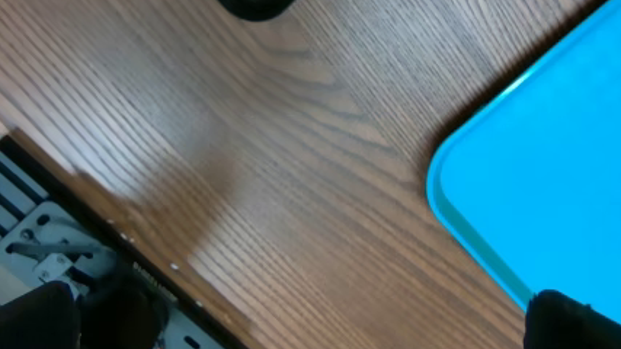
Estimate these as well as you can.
I need to know which is nearer the camera, pixel column 367, row 199 or pixel column 437, row 6.
(1) pixel column 367, row 199 (2) pixel column 437, row 6
Answer: (2) pixel column 437, row 6
